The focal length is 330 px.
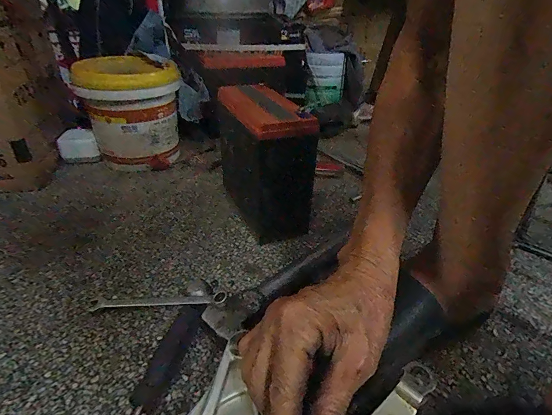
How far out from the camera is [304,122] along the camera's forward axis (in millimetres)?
889

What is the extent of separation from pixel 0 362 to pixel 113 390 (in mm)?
118

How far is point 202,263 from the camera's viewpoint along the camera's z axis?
42.3cm

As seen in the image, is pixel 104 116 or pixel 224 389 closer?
pixel 224 389

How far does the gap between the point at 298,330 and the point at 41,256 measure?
397 mm

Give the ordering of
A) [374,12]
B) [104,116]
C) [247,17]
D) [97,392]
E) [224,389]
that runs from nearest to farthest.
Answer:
[224,389] < [97,392] < [104,116] < [247,17] < [374,12]

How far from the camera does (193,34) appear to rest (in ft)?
2.41

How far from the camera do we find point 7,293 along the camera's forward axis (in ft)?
1.25

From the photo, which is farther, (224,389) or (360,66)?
(360,66)

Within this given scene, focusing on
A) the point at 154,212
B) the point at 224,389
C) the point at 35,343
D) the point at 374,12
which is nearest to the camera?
the point at 224,389

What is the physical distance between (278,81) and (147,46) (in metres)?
0.31

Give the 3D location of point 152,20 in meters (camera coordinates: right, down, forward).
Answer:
(-0.246, -0.372, 0.659)

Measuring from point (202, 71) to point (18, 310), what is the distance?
0.55 metres

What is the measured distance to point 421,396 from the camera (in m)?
0.20

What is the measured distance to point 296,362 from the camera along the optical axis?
18.8cm

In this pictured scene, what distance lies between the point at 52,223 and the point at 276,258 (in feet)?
1.28

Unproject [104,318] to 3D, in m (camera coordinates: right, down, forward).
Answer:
(-0.182, 0.117, 0.351)

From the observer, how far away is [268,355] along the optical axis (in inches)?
8.10

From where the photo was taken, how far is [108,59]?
0.64m

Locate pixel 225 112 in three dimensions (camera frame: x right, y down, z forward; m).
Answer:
(-0.113, -0.212, 0.739)

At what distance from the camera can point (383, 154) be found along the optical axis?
0.874 ft

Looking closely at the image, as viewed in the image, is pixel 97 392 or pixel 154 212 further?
pixel 154 212

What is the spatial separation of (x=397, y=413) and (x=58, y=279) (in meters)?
0.39
